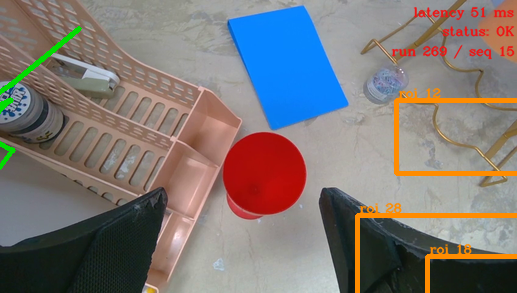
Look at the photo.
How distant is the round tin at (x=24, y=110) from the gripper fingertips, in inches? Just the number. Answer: 13.7
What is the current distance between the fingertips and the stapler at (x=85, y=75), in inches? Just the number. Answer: 15.2
